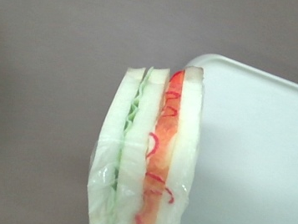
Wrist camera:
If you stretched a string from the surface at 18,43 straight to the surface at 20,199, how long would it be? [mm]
177 millimetres.
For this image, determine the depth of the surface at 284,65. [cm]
34.3 centimetres.
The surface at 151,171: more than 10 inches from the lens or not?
No.
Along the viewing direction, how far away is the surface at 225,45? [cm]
34.8 centimetres.
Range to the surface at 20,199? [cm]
36.9 centimetres.
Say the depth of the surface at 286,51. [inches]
13.5 inches.
